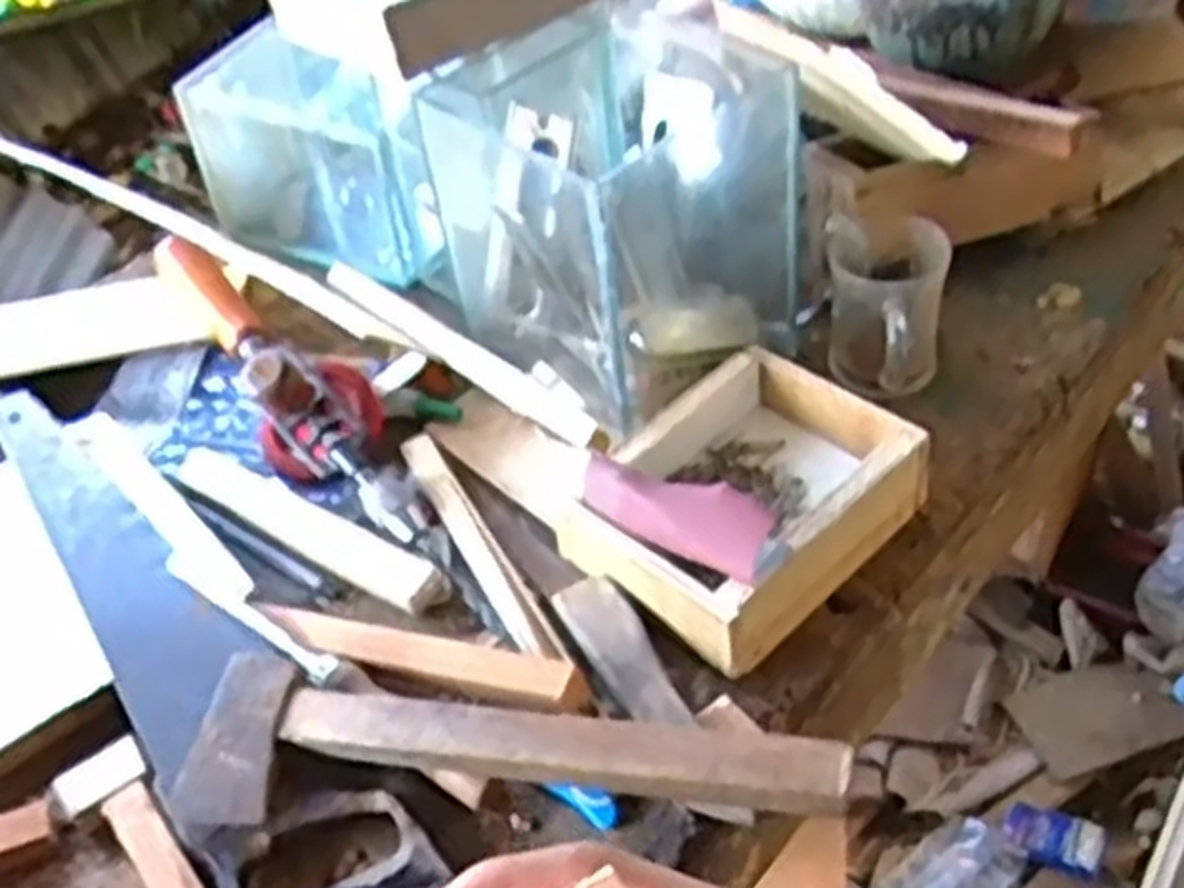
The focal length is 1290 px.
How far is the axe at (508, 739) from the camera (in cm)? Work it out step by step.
Edge pixels: (185, 756), (853, 756)
Real span ≈ 31.1 cm
Apparent span = 853 − 185 = 668 px
Distance from the camera = focal length × real span ÷ apparent span = 1290 × 31.1 ÷ 668 = 60.1 cm
